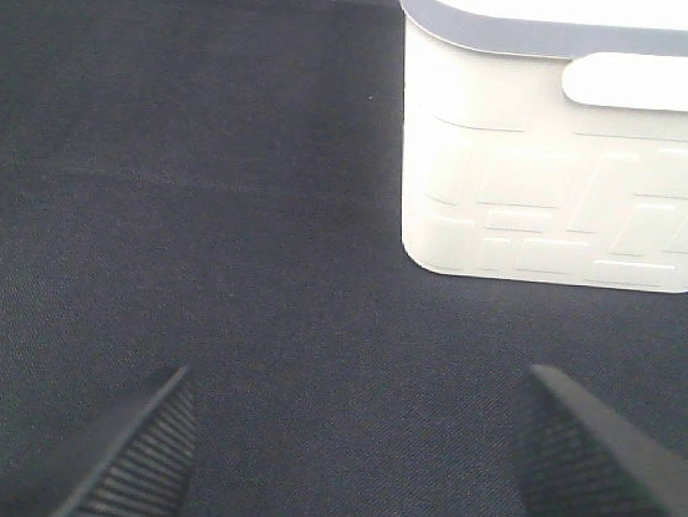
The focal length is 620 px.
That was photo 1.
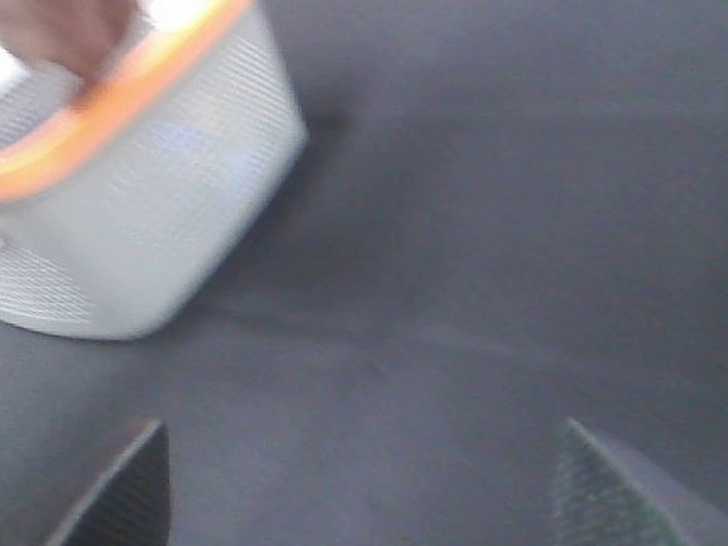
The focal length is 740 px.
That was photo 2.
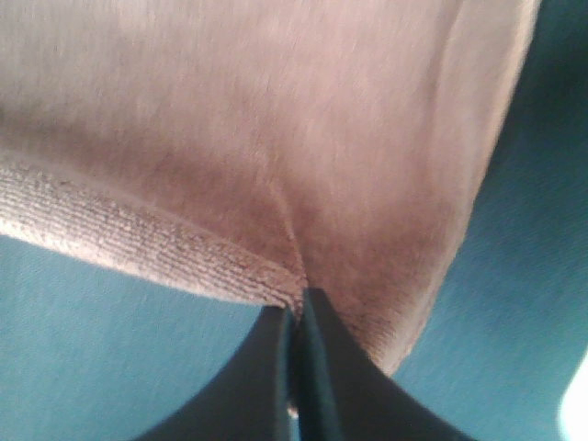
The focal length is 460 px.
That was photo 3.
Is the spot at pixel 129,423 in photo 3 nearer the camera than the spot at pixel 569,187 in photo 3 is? no
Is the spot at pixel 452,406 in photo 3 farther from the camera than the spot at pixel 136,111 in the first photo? no
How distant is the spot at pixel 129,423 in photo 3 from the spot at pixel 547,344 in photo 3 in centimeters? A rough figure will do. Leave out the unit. 23
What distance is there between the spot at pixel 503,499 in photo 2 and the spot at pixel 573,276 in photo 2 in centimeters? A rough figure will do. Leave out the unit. 14
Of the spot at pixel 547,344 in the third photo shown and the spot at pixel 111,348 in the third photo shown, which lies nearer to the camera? spot at pixel 547,344 in the third photo shown
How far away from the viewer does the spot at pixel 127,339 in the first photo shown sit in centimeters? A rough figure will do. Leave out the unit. 41
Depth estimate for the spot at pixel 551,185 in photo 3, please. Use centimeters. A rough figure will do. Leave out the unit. 21
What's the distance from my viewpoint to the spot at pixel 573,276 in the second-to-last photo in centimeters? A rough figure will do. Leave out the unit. 42
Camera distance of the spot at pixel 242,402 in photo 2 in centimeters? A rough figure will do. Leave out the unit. 43
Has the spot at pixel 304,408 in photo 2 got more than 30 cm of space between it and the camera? yes
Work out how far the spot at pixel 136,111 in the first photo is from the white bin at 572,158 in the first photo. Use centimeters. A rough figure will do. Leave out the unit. 39
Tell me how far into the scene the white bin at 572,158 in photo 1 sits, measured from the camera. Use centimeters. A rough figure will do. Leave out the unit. 34
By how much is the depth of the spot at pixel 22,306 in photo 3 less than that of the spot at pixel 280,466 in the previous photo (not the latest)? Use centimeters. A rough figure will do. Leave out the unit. 12
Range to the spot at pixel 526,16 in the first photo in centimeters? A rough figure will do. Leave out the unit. 27
